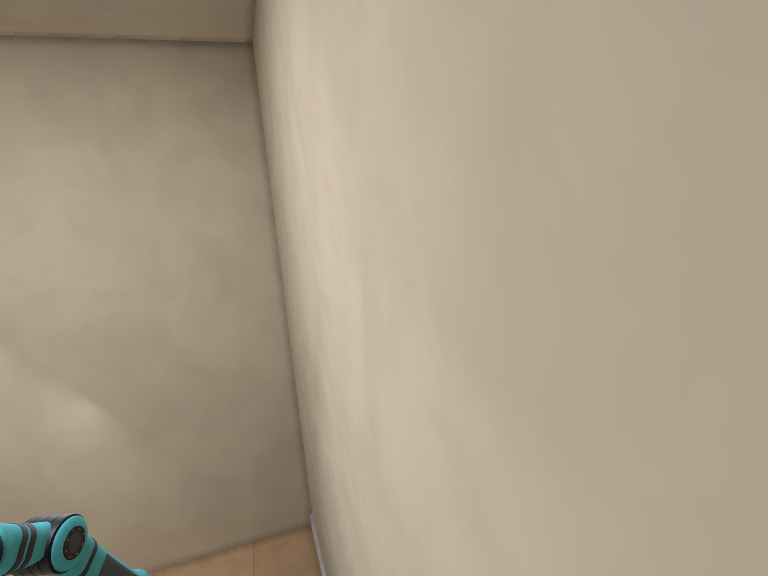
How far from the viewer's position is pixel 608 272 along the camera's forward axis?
0.184 m

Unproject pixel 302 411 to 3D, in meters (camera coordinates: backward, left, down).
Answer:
(-2.126, 0.407, 0.617)

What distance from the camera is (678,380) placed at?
0.160 meters

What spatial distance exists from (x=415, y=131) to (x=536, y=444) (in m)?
0.256

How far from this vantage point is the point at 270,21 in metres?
1.201

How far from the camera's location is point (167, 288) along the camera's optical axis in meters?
2.034

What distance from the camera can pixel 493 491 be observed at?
31.2 cm

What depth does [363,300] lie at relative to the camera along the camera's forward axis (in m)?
0.610

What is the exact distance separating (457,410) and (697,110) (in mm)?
270

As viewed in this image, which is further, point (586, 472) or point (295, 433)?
point (295, 433)

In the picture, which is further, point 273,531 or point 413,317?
point 273,531

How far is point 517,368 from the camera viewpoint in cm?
26.1

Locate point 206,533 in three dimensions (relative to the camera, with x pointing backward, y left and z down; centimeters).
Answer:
(-234.1, 97.6, 135.0)

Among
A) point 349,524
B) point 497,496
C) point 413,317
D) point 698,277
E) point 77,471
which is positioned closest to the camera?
point 698,277

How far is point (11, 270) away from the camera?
182.7cm

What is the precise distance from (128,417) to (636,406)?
242.3 cm

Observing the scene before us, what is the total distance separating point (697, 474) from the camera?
15.8cm

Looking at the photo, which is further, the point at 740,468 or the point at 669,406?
the point at 669,406

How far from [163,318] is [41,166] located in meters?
0.802

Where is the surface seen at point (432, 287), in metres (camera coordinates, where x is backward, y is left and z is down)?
(-0.368, -0.042, 0.000)

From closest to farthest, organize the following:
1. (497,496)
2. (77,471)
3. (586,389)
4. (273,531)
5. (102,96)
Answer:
(586,389), (497,496), (102,96), (77,471), (273,531)

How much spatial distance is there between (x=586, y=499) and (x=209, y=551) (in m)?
2.760

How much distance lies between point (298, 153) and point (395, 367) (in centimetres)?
70.7
